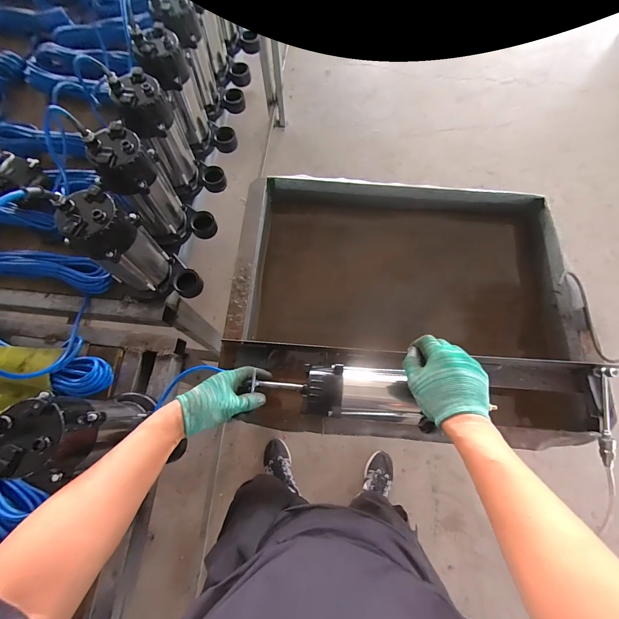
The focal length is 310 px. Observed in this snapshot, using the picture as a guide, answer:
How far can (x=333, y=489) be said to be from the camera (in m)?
1.256

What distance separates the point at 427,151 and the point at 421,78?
701 millimetres

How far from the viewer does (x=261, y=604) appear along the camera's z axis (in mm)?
243

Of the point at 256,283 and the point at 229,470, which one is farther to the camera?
the point at 229,470

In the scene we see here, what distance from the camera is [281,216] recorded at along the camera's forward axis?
0.858 m

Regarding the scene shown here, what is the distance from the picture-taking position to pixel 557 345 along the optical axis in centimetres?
69.5

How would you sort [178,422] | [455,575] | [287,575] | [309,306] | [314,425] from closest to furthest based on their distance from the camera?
[287,575] < [178,422] < [314,425] < [309,306] < [455,575]

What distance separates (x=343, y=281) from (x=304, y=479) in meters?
0.902

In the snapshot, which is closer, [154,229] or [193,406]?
[193,406]

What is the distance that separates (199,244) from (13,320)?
105.8 centimetres

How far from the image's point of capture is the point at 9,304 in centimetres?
66.2

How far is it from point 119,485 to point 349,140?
212.7 centimetres

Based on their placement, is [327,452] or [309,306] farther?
[327,452]

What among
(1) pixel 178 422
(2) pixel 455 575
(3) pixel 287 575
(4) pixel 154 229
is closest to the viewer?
(3) pixel 287 575

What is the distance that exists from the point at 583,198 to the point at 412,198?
1891mm

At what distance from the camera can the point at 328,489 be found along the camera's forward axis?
4.129 feet

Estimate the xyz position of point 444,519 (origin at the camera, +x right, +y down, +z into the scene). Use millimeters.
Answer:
(543, 844, 1229)

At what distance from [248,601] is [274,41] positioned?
6.654 ft

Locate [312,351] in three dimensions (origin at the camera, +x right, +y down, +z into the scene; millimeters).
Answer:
(5, 85, 616)

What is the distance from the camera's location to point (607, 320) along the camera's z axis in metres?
1.634

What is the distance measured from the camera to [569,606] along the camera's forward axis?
9.74 inches

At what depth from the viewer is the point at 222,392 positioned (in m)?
0.474

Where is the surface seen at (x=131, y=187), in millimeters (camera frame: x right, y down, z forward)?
(-317, -217, 544)
